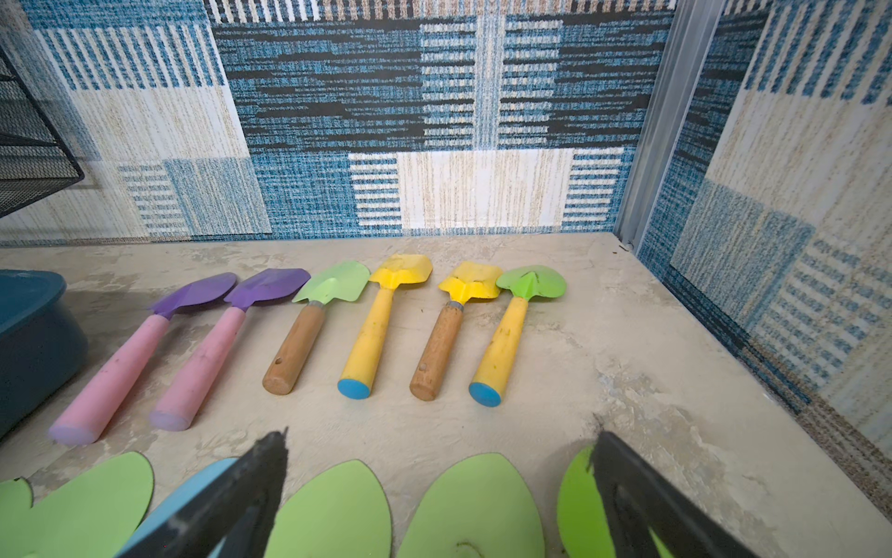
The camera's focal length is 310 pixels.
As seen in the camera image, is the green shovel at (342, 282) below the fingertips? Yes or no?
No.

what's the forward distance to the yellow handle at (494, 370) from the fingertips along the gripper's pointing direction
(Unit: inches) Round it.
The along-axis distance from the fingertips to the yellow handle at (494, 370) works out to 5 in.

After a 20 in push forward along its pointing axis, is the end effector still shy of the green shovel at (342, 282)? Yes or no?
No

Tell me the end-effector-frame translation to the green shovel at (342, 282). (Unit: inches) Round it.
The hand-frame displacement from the fingertips to the green shovel at (342, 282) is 4 in to the left, 3 in down and 10 in forward.

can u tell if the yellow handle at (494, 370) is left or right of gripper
Compared with the jaws, the yellow handle at (494, 370) is off to the right.

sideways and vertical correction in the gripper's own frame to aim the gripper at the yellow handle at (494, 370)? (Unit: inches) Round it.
To center the yellow handle at (494, 370) on the tool axis, the gripper moves 2 in to the right and 3 in down.

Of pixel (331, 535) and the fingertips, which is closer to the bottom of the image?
Pixel (331, 535) is closer to the bottom edge than the fingertips.

